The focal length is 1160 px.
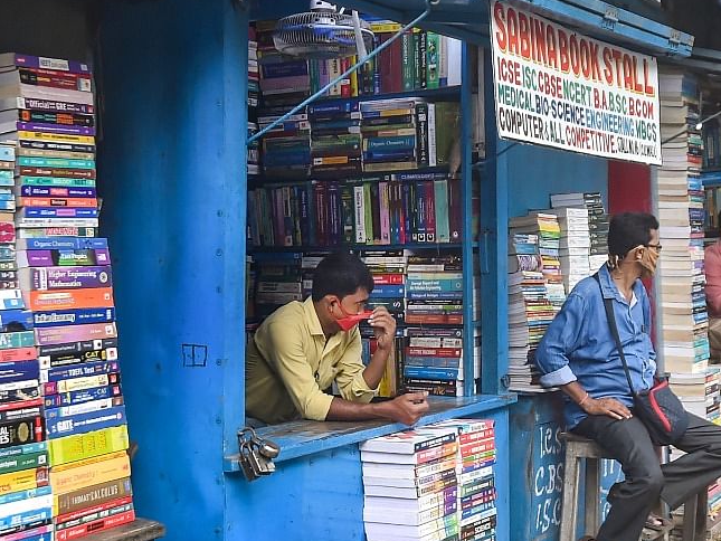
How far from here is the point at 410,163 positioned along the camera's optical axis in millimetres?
5897

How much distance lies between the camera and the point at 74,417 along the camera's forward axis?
3.69 m

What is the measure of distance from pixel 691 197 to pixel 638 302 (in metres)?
1.81

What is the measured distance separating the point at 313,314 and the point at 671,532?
11.6 feet

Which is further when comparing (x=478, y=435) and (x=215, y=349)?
(x=478, y=435)

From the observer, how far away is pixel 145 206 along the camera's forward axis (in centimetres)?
424

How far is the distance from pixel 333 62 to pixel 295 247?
1.08 metres

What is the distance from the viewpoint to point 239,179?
413 cm

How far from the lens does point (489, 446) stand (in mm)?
5174

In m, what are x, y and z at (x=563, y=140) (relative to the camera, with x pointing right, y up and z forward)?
(0.82, 0.52, 4.78)

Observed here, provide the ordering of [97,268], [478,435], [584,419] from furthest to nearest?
[584,419] → [478,435] → [97,268]

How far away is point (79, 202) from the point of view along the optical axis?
385 centimetres

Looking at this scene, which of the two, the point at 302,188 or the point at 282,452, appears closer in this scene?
the point at 282,452

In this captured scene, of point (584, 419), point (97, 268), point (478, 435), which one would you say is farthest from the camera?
point (584, 419)

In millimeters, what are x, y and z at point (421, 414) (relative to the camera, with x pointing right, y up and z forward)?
(260, -613, 4959)

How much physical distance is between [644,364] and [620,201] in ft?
6.43

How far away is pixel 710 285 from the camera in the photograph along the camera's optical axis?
851 cm

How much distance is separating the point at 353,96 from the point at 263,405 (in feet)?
5.78

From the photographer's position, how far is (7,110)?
11.9 ft

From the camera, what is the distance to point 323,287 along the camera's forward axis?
511 centimetres

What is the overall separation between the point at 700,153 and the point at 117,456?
540 centimetres

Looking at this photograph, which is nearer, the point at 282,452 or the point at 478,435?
the point at 282,452

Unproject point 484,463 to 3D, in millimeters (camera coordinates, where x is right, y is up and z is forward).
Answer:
(544, -850, 5134)
